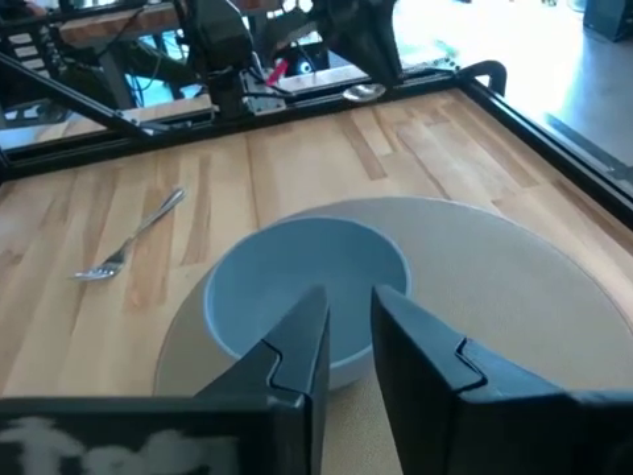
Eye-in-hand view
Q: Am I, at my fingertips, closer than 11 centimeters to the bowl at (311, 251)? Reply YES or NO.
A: NO
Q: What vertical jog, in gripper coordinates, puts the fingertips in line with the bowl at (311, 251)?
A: 8.6 centimeters down
